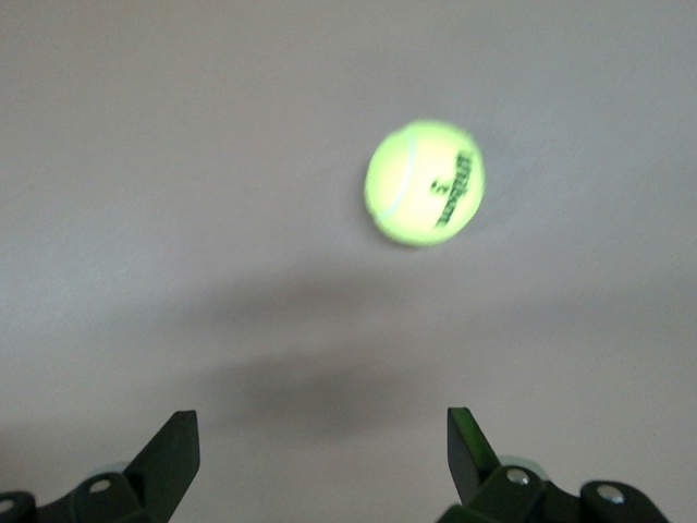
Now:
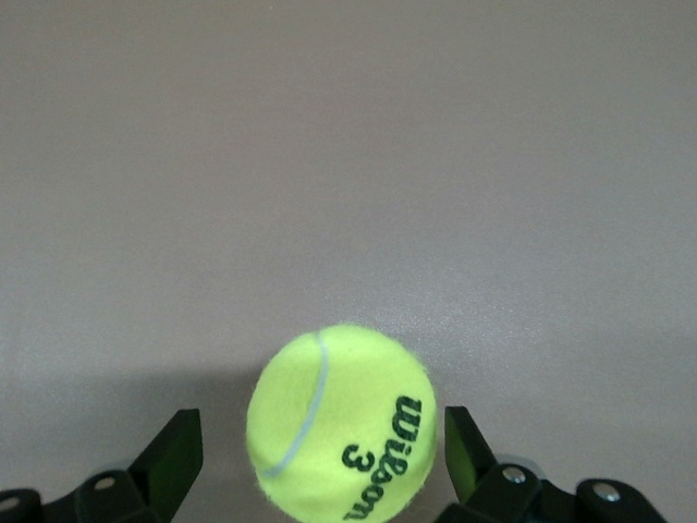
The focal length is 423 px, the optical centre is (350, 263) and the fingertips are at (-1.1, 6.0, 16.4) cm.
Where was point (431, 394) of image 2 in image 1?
[479, 158]
